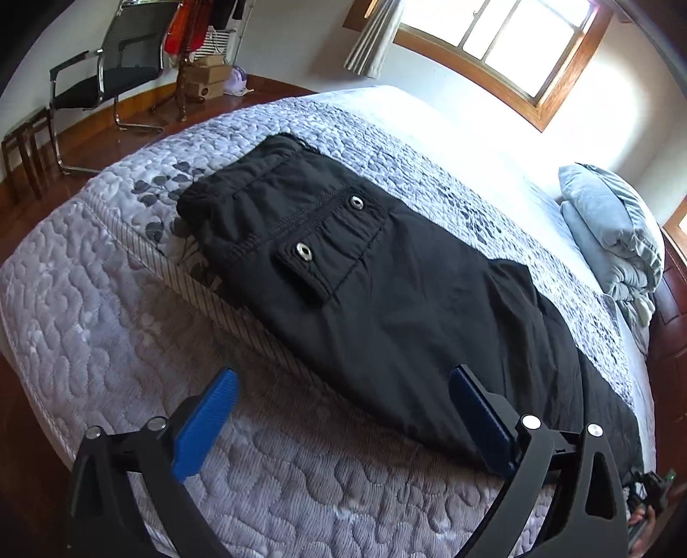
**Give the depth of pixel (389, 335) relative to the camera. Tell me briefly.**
The camera is separated from pixel (389, 335) by 17.4 centimetres.

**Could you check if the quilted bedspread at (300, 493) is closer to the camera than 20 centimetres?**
Yes.

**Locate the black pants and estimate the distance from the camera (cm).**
(365, 274), 17.9 centimetres

